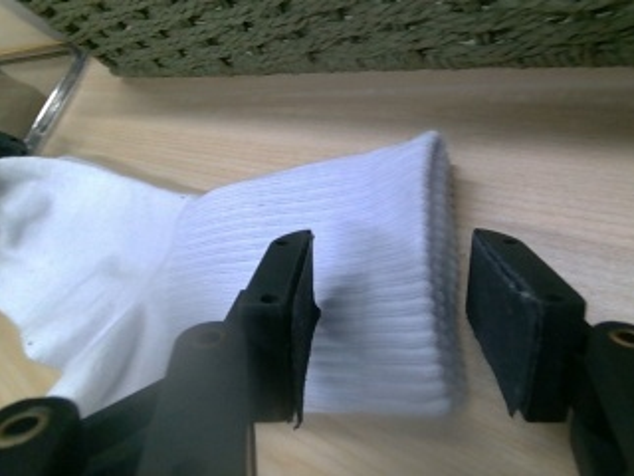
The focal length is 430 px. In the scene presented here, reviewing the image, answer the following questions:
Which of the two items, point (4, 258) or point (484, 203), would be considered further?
point (4, 258)

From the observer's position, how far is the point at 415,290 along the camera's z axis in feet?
0.318

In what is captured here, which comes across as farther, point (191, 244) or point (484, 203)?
point (191, 244)

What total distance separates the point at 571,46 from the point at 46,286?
0.231 metres

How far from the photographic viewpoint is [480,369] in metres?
0.093

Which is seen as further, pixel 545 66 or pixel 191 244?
pixel 191 244

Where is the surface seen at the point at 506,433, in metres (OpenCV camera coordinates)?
(0.043, 0.044, 0.093)

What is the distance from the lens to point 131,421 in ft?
0.209

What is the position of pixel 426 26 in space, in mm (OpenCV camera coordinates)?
(33, -63, 125)

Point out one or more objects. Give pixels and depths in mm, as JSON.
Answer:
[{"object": "ribbed cuff", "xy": [401, 288], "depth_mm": 99}]

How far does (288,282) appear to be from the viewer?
78 mm

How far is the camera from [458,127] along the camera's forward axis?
12.9cm

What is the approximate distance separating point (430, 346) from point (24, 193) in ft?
0.758

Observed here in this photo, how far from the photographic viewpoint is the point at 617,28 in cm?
9.7

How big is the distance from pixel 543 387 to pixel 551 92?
87 millimetres

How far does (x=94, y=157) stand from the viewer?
10.01 inches

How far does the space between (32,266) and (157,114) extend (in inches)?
3.81

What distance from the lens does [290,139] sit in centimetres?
16.9
